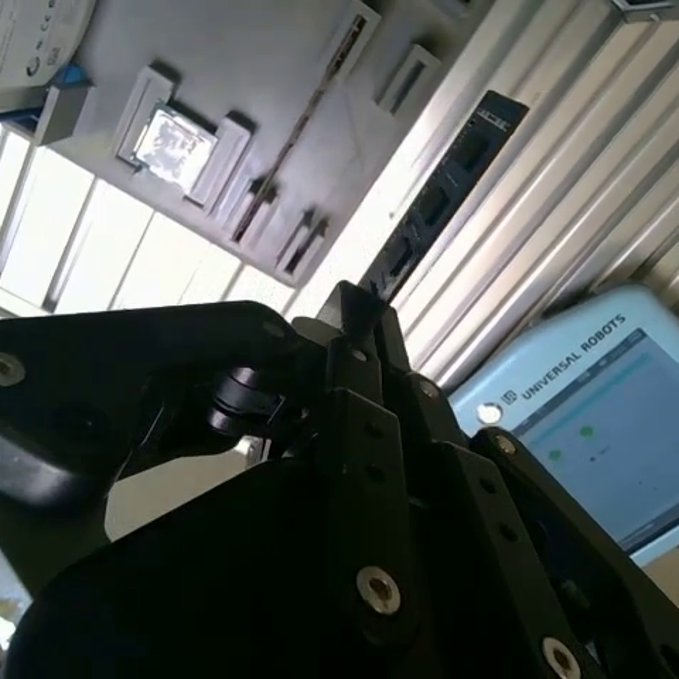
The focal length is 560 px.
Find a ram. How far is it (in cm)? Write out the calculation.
Position in the image: (447, 183)
Edges: (374, 289), (509, 99)
Size in pixels = sqrt((509 - 374)^2 + (289 - 99)^2) = 233 px
True size: about 6.0 cm
Distance from the camera = focal length * true size / size in pixels = 560 * 6.0 / 233 = 14.4 cm
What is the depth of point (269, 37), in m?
0.292
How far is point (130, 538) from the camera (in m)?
0.065
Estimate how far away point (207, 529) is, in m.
0.070
